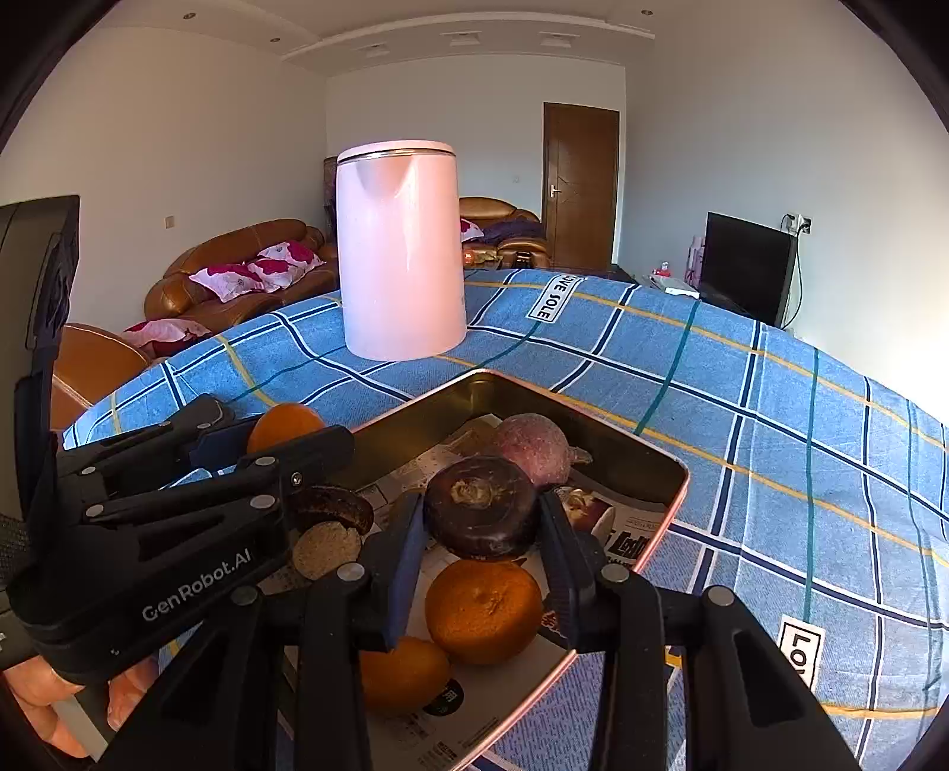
Where should a robot be, right or left of the tray near (629, 457), to pull it away from the side edge of the picture it's nearest?
left
In photo terms, if a rope tied to the tray near (629, 457) is pulled leftwards, does the tray near (629, 457) move toward the centre or away from the centre?
toward the centre
If the lens is focused on the dark brown round fruit near (482, 515), should I tell the photographer to turn the focus nearer or farther to sharpen the purple-brown round fruit near (532, 446)?
farther
A shout from the camera bounces off each object. Which of the purple-brown round fruit near (532, 446) or the dark brown round fruit near (482, 515) sends its echo back quicker?
the dark brown round fruit
